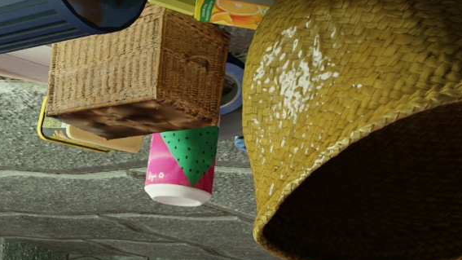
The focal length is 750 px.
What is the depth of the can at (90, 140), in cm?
111.4
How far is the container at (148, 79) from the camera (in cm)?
85.9
